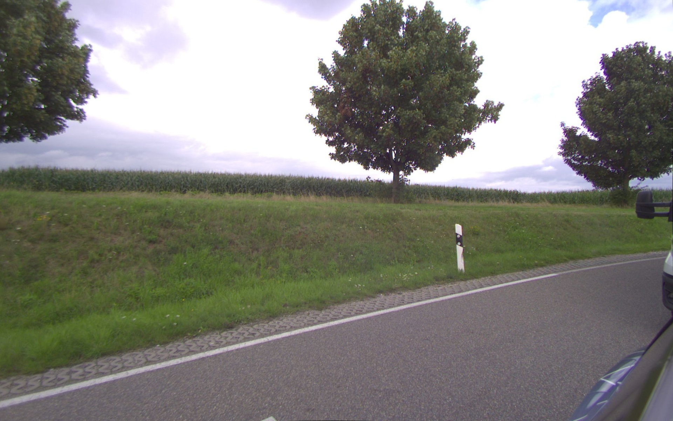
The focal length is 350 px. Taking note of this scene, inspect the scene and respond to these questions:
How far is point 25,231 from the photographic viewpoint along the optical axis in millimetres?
5998

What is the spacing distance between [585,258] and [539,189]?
1553 inches

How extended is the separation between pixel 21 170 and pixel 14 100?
13515 millimetres

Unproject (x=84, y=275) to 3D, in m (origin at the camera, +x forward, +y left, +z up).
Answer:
(5.69, 4.04, -1.08)

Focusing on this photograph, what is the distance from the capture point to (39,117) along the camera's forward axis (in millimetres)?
13222

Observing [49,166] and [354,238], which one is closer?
[354,238]

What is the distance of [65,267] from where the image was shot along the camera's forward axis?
569 centimetres

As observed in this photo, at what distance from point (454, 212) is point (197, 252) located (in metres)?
8.73

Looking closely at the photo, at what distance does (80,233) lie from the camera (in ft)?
20.8

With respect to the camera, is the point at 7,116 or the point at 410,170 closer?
the point at 7,116

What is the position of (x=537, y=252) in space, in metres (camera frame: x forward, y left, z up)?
(9.98, -5.90, -1.25)

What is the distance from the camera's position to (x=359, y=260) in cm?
814

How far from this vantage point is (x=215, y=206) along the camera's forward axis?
27.4 feet

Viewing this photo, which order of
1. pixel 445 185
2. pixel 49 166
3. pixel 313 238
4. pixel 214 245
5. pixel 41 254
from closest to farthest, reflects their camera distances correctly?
1. pixel 41 254
2. pixel 214 245
3. pixel 313 238
4. pixel 49 166
5. pixel 445 185

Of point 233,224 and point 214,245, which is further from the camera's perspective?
point 233,224

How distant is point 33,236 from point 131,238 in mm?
1466

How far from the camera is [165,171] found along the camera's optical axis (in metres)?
27.8

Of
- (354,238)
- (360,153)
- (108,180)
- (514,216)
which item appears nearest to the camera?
(354,238)

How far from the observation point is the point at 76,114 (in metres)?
14.4

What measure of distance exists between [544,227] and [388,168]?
364 inches

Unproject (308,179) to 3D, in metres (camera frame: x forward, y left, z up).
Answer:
(28.15, 1.87, 2.10)

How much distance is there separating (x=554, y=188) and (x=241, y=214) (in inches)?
1835

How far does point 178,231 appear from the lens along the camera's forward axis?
7169mm
